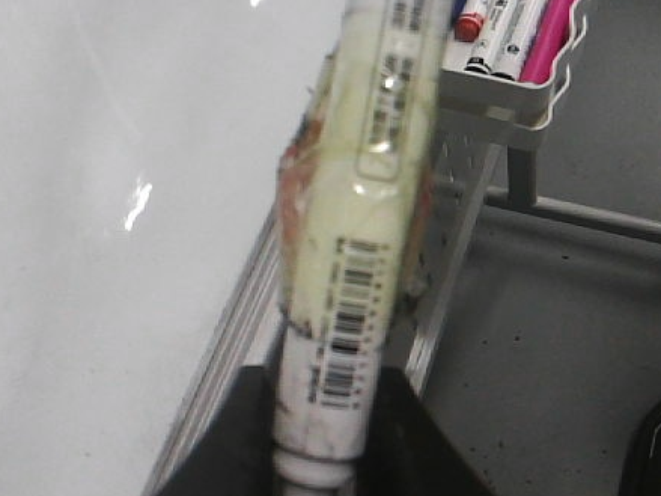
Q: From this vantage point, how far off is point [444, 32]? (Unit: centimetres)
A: approx. 10.4 centimetres
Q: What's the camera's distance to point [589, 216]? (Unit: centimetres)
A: approx. 107.8 centimetres
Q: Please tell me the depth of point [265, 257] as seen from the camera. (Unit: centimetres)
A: approx. 22.7 centimetres
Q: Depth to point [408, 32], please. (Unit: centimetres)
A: approx. 10.1 centimetres
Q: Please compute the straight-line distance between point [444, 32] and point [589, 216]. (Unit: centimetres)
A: approx. 103.7 centimetres
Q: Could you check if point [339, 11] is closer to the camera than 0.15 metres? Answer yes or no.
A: no
